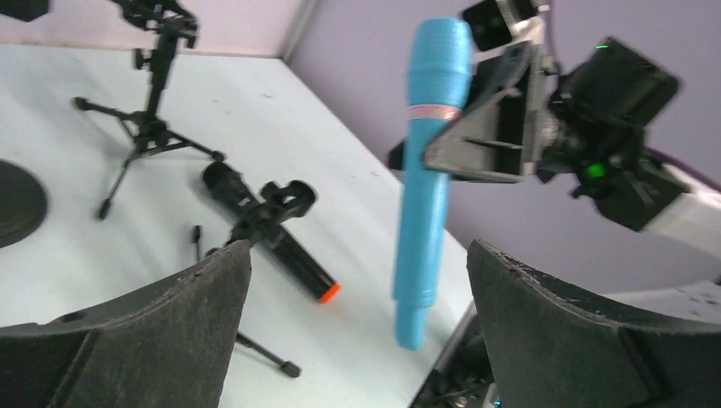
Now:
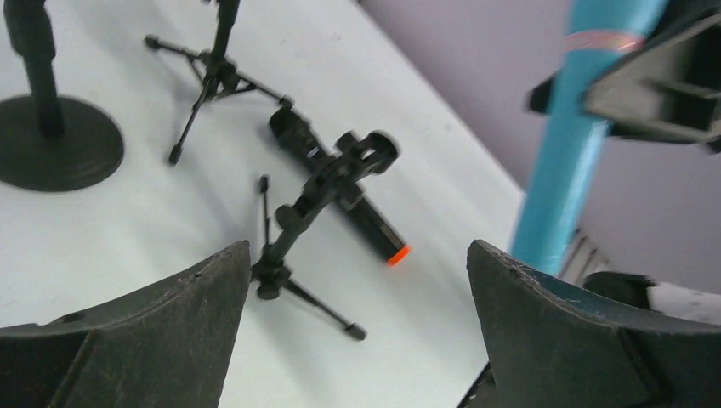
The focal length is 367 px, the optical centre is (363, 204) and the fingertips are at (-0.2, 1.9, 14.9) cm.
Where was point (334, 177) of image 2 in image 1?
[256, 220]
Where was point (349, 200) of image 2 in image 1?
[271, 239]
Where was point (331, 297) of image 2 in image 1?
[264, 337]
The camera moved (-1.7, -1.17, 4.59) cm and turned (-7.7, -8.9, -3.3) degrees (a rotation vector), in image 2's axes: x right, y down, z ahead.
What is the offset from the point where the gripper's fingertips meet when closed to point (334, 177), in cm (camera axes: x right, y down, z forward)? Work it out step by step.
Same point in image 1: (256, 220)
Lens distortion: small
With the camera's turn undone = (256, 220) rotated by (7.7, 8.9, 3.3) degrees = (316, 166)
Shift in x = 316 - 334 = -18 px
Pixels from centre = 316 - 363 = -47 px
Depth = (focal length × move right - pixels from centre × move ahead) / shift = (367 × (-1.7) - (-47) × 4.59) / (-18) = (-623.9 - (-215.73)) / (-18) = -408.17 / (-18) = 22.7 cm
Right of the camera = (x - centre x) × depth / focal length = (334 - 363) × 22.7 / 367 = -1.8 cm
Down from the camera = (y - centre y) × depth / focal length = (177 - 204) × 22.7 / 367 = -1.7 cm
From the fingertips = (right, down, depth) - fingertips = (-1.8, -1.7, 22.7) - (-0.2, 1.9, 14.9) = (-1.6, -3.6, 7.8) cm
Between the fingers? no
